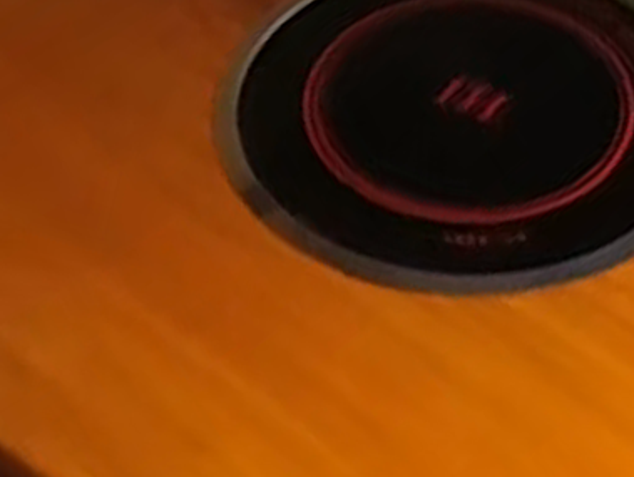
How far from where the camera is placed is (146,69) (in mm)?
884

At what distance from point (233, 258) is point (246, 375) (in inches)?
3.36

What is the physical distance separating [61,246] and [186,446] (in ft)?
0.531

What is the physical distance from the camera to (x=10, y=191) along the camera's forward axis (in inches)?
31.96

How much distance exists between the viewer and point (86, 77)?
884 mm

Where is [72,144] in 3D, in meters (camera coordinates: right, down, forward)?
(-0.151, -0.058, 0.841)

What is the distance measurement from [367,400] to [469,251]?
0.409 ft

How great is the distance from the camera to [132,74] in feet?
2.890

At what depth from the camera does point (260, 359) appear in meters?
0.714

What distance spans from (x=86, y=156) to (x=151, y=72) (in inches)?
3.19

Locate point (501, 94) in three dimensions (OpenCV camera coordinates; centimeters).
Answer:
(11.7, -9.2, 84.1)

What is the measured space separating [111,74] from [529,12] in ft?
0.913

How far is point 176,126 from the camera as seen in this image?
84.5 cm

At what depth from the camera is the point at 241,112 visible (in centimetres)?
85.9

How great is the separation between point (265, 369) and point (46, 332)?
4.71 inches

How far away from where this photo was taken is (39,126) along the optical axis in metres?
0.853

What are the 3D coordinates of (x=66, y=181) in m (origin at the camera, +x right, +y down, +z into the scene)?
(-0.152, -0.034, 0.820)

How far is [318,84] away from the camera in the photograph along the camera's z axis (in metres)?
0.851
